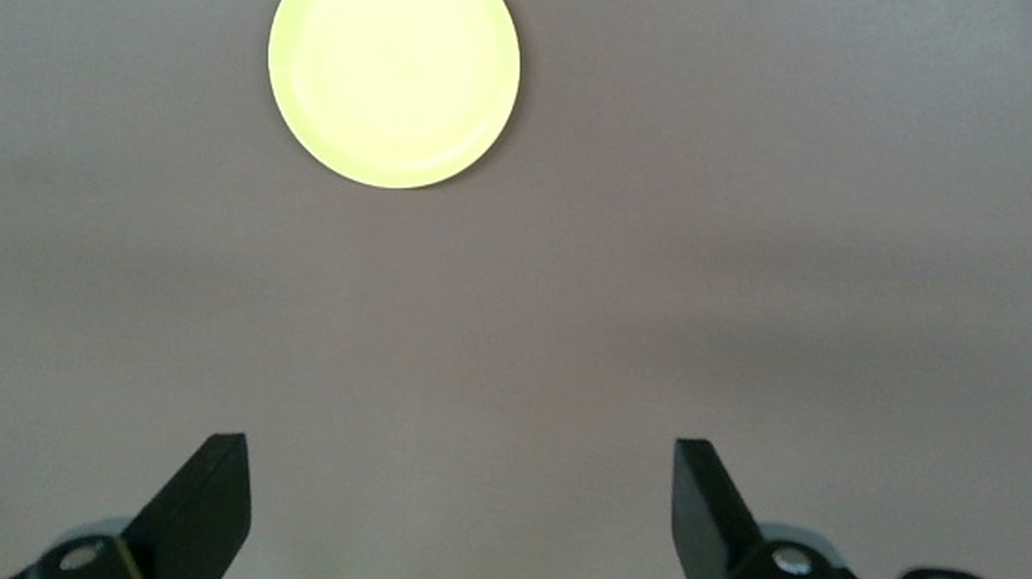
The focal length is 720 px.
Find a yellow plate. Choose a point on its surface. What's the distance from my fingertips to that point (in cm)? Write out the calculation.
Where the fingertips would meet: pixel (469, 456), depth ≈ 16.4 cm
Yellow plate: pixel (393, 56), depth ≈ 53.9 cm
Forward = object depth - fingertip depth = 53.9 - 16.4 = 37.5 cm
Right of the fingertips ≈ -8.1 cm
Down from the fingertips ≈ -16.3 cm
Distance = √(forward² + right² + down²) = √(37.5² + (-8.1)² + (-16.3)²) = 41.7 cm
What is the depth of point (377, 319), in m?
0.586
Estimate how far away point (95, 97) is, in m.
0.552
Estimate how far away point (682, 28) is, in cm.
53.1
